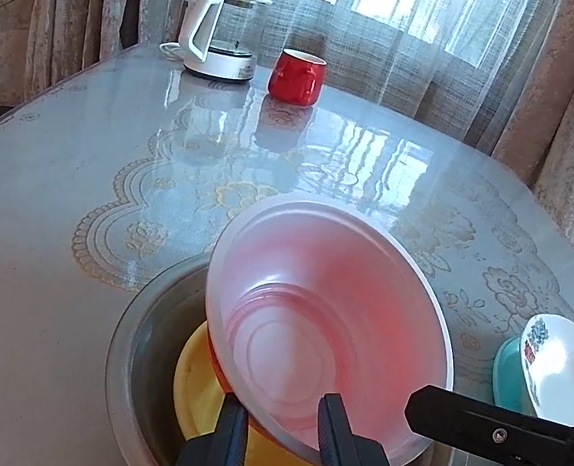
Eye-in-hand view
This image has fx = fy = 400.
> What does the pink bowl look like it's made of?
Plastic, by the look of it
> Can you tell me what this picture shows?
A pink bowl sits tilted on top of other nested bowls on a shiny, patterned table, with black gripper fingers in front and a red mug and a white jug-like container near a curtained window behind.
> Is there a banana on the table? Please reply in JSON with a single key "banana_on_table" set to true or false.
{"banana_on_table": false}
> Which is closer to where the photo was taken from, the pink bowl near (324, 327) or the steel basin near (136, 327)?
Comparing how far the pink bowl near (324, 327) and the steel basin near (136, 327) are from the camera, the nearer is the steel basin.
